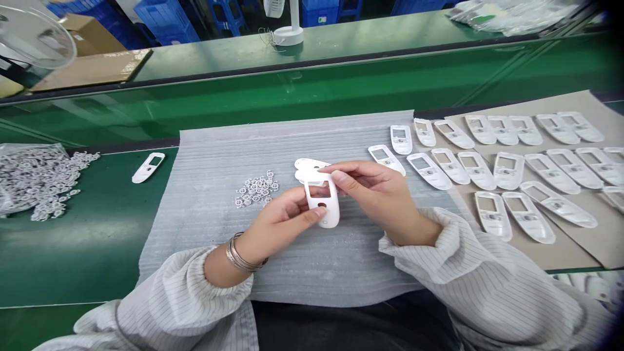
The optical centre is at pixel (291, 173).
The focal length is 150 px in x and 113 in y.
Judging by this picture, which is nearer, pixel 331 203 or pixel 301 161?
pixel 331 203

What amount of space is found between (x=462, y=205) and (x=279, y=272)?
32.2 cm

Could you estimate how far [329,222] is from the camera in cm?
18.4

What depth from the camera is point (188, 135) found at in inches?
13.58

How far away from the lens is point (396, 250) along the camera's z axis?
0.553ft

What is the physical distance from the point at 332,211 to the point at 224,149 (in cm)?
28.0

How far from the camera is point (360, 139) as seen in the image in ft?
1.044

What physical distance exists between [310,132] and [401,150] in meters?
0.187

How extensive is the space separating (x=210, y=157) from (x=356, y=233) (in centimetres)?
33.0

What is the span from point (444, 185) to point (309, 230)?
251 millimetres

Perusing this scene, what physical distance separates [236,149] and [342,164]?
0.247 m

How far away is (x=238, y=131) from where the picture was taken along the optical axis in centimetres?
33.9

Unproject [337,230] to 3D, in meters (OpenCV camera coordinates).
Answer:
(0.071, 0.117, 0.235)

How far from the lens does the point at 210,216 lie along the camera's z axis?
0.273m

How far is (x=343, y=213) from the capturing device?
242mm

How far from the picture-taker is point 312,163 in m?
0.289

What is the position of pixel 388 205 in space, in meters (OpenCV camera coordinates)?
(0.098, 0.043, 0.153)

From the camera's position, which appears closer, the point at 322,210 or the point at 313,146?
the point at 322,210

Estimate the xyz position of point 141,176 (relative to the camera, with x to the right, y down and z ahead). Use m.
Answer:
(-0.315, 0.009, 0.318)

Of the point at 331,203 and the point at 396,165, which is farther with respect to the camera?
the point at 396,165

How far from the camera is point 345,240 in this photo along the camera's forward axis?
222 millimetres
